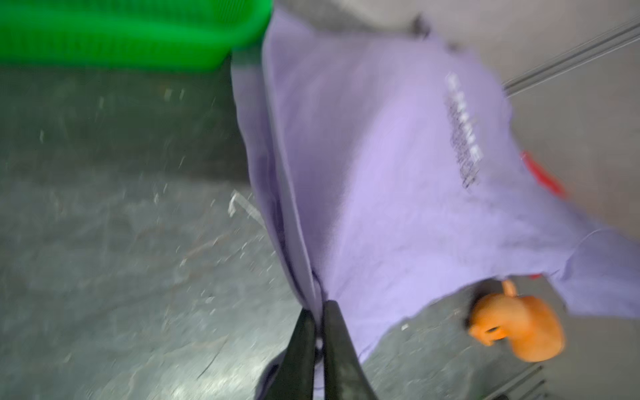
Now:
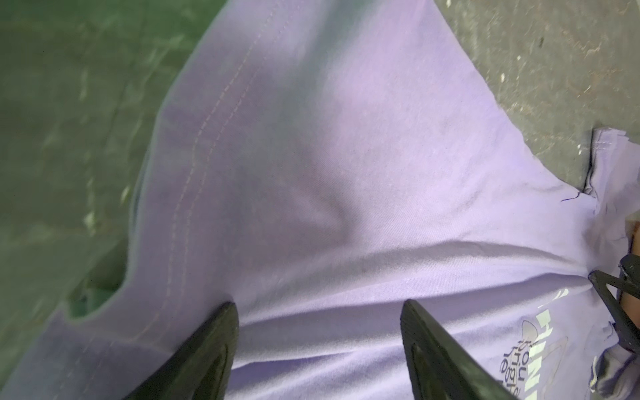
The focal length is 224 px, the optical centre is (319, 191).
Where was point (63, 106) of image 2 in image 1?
[141, 169]
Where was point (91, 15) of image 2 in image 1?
[143, 142]
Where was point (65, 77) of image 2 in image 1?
[140, 161]
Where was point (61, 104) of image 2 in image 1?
[140, 169]
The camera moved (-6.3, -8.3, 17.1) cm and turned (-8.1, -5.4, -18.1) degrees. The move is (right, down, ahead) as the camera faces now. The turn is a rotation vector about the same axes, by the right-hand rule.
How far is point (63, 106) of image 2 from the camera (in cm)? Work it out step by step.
Same point in image 1: (141, 169)
Lens distortion: small
With the camera's turn undone = (141, 169) rotated by (8.1, 5.4, 18.1) degrees = (186, 89)
Shift in x = 186 - 63 = 123 px
Pixels from centre = 186 - 319 = -133 px
Depth = (focal length · move right - pixels from centre · move ahead) / shift = (224 · (-6.3) - (-133) · 17.1) / 123 = (-1411.2 - (-2274.3)) / 123 = 863.1 / 123 = 7.0 cm
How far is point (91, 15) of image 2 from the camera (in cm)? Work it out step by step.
Same point in image 1: (143, 142)
Lens distortion: small, but non-square pixels can throw off triangulation
Depth by eye ≈ 7.0 cm
